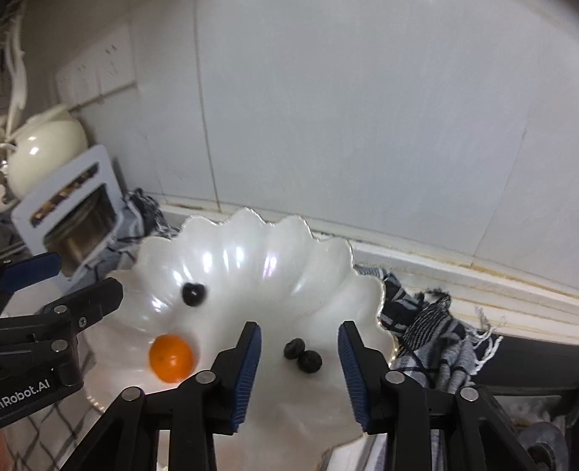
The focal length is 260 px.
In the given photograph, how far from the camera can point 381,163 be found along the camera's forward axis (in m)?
0.236

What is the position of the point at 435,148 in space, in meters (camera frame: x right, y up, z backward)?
(0.135, 0.084, -0.205)

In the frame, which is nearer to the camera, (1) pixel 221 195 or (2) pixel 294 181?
(2) pixel 294 181

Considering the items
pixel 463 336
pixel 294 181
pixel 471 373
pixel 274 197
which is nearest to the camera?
pixel 471 373

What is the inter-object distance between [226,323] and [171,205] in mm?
222

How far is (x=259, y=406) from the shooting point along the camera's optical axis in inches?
7.50

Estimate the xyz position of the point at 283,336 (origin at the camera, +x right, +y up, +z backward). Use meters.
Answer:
(-0.007, -0.101, -0.247)

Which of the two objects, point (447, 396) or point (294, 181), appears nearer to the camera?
point (447, 396)

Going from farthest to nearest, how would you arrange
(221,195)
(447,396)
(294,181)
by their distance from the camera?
(221,195) > (294,181) > (447,396)

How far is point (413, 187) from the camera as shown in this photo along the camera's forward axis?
238mm

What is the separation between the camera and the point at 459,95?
165 millimetres

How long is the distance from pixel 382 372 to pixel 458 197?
0.731ft

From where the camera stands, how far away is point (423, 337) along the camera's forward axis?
0.690ft

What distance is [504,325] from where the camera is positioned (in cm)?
23.5

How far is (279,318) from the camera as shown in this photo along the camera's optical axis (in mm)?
264

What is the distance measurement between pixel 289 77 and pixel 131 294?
0.272 metres

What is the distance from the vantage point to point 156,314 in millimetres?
250

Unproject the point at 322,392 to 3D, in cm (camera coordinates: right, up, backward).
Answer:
(2.8, -13.7, -19.4)

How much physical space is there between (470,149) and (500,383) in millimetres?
253

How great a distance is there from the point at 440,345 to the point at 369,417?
195 millimetres

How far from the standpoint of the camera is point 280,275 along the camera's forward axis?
292 millimetres

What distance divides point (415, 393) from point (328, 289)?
8.03 inches
